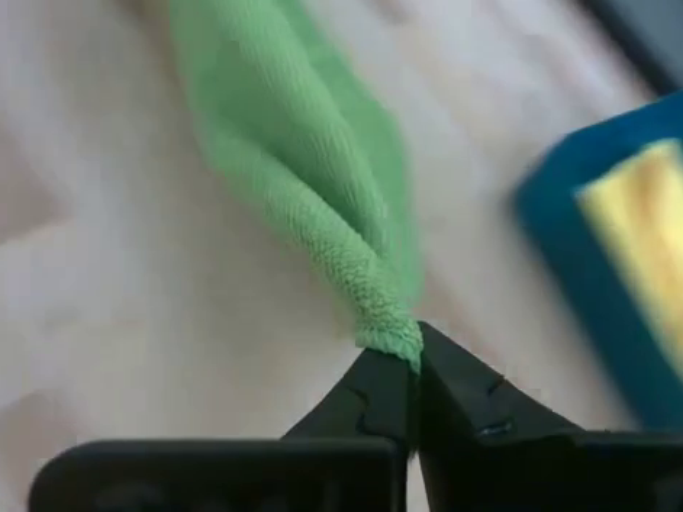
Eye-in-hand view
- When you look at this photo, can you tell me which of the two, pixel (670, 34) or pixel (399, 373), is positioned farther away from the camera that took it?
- Pixel (670, 34)
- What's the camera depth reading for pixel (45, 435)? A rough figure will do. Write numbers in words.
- Twenty-three centimetres
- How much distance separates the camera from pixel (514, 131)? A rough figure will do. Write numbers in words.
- Thirty-nine centimetres
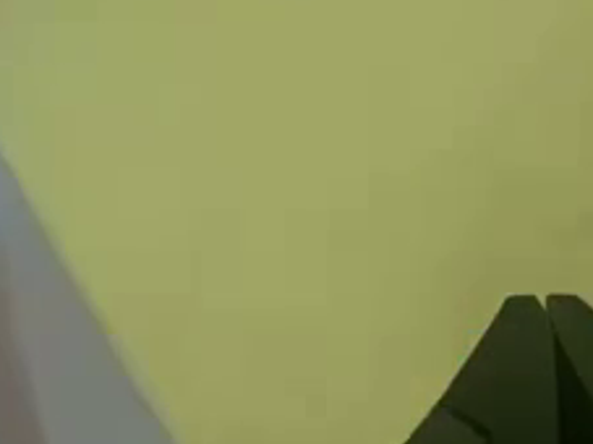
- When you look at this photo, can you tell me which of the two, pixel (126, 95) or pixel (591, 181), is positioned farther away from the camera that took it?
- Pixel (126, 95)
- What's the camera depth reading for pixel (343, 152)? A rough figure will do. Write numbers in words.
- Seventeen centimetres
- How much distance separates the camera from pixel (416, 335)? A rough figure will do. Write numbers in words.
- Fourteen centimetres
